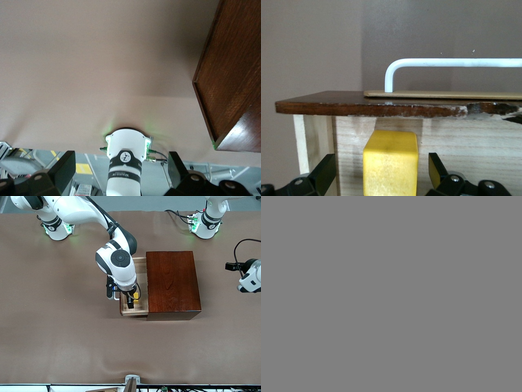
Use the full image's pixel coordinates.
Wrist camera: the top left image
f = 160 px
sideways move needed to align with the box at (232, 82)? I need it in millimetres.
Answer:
175 millimetres right, more or less.
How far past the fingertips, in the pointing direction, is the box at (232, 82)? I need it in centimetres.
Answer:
Around 10.0 centimetres forward.
